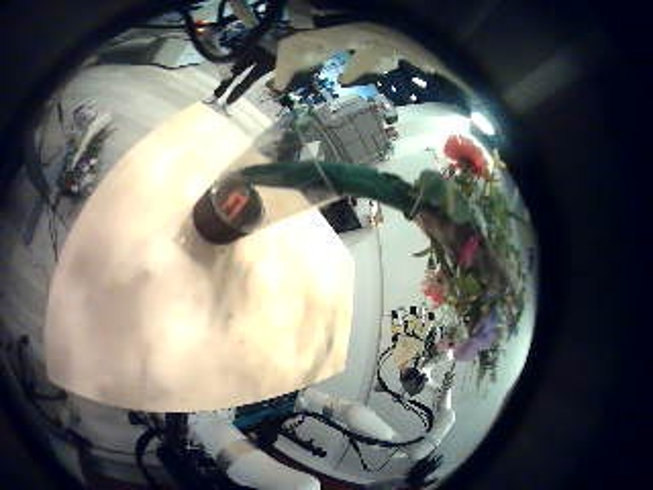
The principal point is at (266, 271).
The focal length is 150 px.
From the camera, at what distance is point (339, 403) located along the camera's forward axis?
1.432 feet

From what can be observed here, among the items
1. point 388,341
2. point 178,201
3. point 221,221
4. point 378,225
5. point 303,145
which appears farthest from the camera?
point 378,225

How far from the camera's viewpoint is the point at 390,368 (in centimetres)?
85.9

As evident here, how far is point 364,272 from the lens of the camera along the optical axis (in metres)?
1.352

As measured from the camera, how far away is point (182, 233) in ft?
0.845

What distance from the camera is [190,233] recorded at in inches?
10.59

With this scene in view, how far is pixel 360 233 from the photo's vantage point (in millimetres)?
1513

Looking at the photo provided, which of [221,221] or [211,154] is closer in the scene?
[221,221]

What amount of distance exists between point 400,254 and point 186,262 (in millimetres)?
1664

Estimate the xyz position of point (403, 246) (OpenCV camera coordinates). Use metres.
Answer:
(1.307, -0.243, 1.131)

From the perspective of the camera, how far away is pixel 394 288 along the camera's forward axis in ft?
3.573

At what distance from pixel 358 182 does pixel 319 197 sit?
0.154 ft

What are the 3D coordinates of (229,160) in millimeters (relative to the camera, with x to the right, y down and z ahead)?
(-95, -292, 339)

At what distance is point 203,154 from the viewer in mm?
287

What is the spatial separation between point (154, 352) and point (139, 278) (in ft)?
0.414

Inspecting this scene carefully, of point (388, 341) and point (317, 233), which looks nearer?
point (317, 233)

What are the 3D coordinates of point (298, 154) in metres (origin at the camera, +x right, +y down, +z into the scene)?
(0.030, -0.106, 0.114)

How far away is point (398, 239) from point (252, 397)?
67.19 inches

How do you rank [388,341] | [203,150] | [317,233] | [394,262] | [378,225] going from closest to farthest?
[203,150] < [317,233] < [388,341] < [394,262] < [378,225]

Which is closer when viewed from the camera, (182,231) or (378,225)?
(182,231)

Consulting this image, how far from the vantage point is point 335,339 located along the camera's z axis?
2.261 ft

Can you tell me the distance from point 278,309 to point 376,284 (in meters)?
1.282
